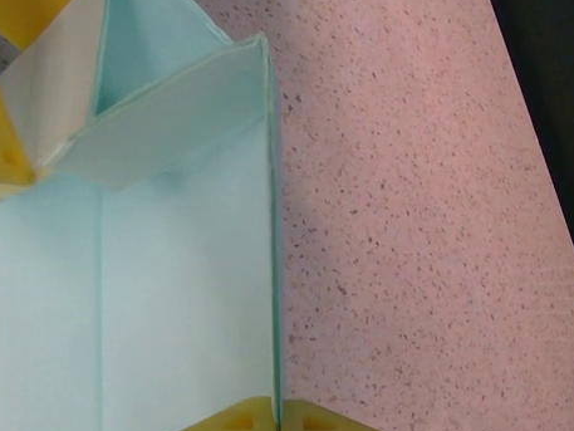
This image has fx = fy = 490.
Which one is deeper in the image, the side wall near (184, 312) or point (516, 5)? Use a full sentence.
Checking point (516, 5) against the side wall near (184, 312), the farther from the camera turns out to be point (516, 5).
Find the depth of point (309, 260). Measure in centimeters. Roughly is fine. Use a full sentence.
The camera is separated from point (309, 260) by 26 cm.
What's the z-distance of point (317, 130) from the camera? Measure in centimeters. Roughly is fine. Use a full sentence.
From where the picture was taken, point (317, 130) is about 28 cm away.
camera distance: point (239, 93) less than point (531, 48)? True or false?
true
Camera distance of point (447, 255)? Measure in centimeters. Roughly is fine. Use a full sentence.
The depth of point (447, 255) is 34 cm.
